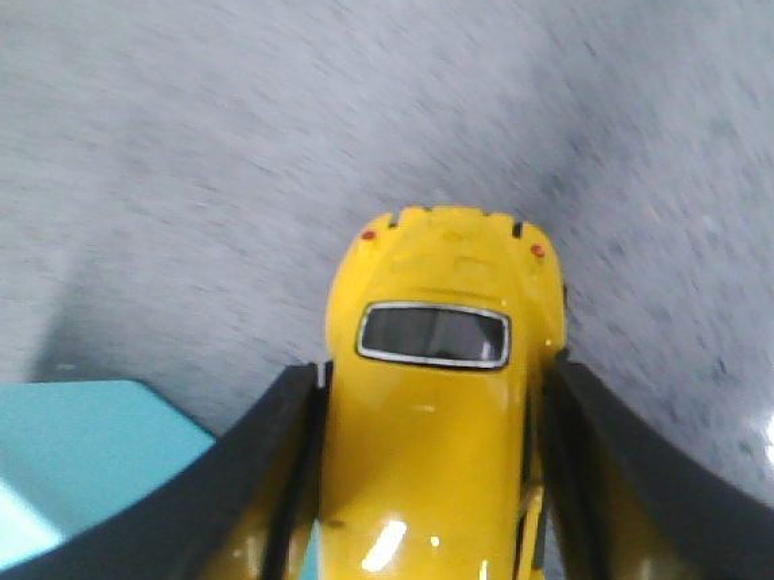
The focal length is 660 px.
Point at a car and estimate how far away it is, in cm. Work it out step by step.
Location: (446, 306)
Endpoints: (329, 405), (540, 413)
Size in the image = √((540 − 329)² + (413 − 405)²) = 211 px
Actual size ≈ 3.8 cm
Depth = focal length × actual size ÷ size in the image = 660 × 3.8 ÷ 211 = 11.9 cm
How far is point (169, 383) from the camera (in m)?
0.29
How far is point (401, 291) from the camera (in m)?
0.12
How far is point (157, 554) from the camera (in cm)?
6.5
